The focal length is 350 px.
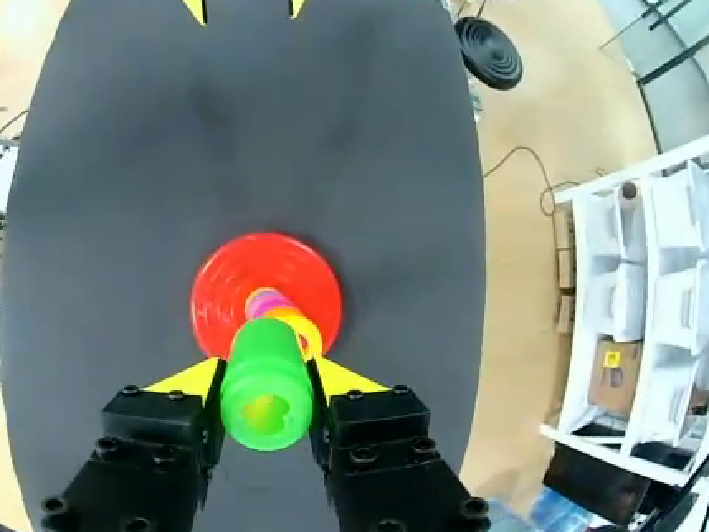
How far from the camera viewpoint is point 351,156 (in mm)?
427

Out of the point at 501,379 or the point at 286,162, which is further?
the point at 501,379

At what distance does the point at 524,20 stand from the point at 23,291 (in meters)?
2.532

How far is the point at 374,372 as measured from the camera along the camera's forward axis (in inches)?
16.65

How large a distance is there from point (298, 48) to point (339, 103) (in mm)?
104

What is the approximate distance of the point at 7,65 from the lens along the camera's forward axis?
0.790 meters

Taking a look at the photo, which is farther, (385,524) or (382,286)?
(382,286)

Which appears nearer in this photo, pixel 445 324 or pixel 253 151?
pixel 253 151

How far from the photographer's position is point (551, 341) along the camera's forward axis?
4.745 feet

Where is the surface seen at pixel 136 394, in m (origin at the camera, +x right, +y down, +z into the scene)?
(-0.056, 0.037, 0.077)

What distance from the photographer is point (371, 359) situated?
422mm

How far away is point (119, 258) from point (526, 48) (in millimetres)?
2165

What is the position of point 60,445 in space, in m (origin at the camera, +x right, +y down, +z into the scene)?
(-0.380, 0.267, 0.305)

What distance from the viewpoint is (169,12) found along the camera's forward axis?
366mm

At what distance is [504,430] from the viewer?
1373mm

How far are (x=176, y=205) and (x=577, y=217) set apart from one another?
1.591 metres

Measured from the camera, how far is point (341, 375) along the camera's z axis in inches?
4.15

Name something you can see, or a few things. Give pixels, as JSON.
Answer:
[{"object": "green cylinder", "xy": [268, 385]}]
